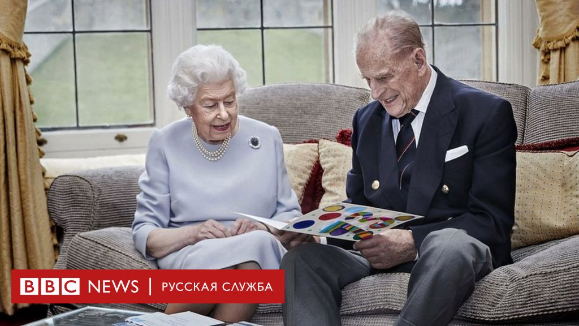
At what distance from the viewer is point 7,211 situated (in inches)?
123

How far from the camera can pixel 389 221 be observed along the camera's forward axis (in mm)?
1661

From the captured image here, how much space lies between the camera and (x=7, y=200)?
312 cm

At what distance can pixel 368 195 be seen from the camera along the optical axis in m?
2.05

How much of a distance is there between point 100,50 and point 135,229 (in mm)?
1554

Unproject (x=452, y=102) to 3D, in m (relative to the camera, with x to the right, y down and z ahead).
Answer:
(0.45, -0.17, 1.94)

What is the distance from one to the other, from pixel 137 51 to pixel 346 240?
1835mm

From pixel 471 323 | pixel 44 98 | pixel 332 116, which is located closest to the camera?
pixel 471 323

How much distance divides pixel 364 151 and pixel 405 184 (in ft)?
0.56

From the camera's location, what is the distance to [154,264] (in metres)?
2.14

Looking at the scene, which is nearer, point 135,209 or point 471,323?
point 471,323

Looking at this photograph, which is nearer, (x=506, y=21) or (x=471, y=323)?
(x=471, y=323)

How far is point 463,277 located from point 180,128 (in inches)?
43.6

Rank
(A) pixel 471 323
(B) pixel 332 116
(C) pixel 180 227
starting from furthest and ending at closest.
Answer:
(B) pixel 332 116, (C) pixel 180 227, (A) pixel 471 323

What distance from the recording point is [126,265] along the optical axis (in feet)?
6.89

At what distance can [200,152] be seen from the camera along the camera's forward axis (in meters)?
2.29

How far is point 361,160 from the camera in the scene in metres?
2.08

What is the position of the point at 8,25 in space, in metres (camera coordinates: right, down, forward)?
(-1.22, -0.59, 3.05)

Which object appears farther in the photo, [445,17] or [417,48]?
[445,17]

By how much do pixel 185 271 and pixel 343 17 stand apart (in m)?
1.89

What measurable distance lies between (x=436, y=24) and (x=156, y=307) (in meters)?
2.21

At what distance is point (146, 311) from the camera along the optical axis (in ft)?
6.89

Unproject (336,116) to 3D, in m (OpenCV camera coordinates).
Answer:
(0.19, -0.18, 2.76)
